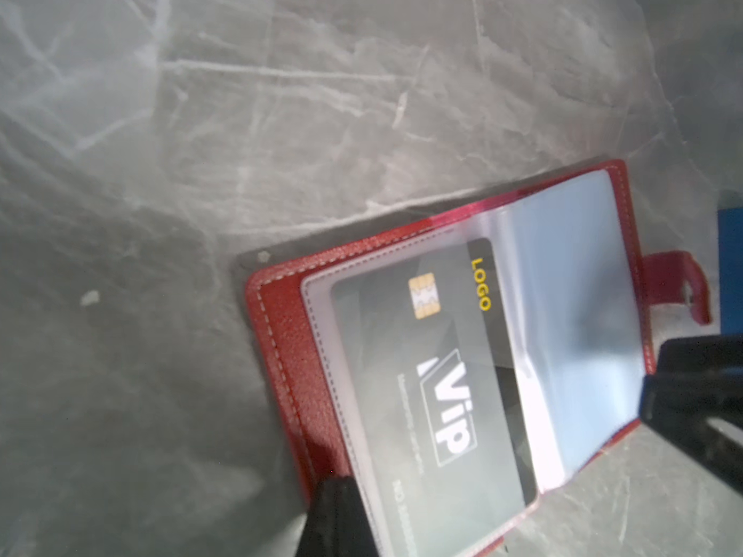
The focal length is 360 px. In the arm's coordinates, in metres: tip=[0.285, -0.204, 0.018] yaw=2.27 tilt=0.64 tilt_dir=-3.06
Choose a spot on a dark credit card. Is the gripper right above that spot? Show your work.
Dark credit card: at (418, 313)
Where the gripper would land: (329, 486)
Gap right in the picture ≈ 0.027 m
Gap up in the picture ≈ 0.046 m
Picture right, in the arm's axes = (cos(yaw), sin(yaw)) = (cos(2.27), sin(2.27)) = (-0.644, 0.765)
Picture up, in the arm's axes = (-sin(yaw), cos(yaw)) = (-0.765, -0.644)
Move = gap right × picture right + gap up × picture up = 0.027 × (-0.644, 0.765) + 0.046 × (-0.765, -0.644) = (-0.053, -0.009) m
New position = tip + move = (0.285, -0.204) + (-0.053, -0.009) = (0.232, -0.213) m
Distance to move = √((-0.053)² + (-0.009)²) = 0.054 m
Lined up (within 0.02 m)? 0.054 ≥ 0.02, so no
